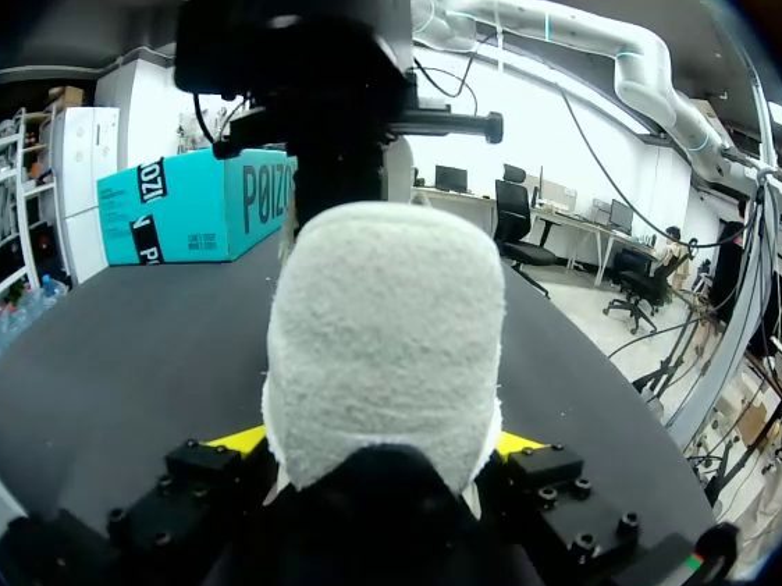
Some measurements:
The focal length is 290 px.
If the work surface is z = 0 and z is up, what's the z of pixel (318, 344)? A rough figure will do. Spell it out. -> Nine centimetres.
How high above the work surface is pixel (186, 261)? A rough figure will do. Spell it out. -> Zero centimetres.
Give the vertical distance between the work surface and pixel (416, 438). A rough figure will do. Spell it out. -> Seven centimetres.
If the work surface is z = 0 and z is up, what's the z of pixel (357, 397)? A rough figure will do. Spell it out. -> Eight centimetres.
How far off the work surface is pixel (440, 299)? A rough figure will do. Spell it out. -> Ten centimetres.
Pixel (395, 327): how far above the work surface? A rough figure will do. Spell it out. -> Nine centimetres.
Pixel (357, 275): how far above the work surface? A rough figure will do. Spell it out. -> Ten centimetres.
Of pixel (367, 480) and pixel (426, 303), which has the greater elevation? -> Pixel (426, 303).
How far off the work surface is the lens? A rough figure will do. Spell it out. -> Twelve centimetres.
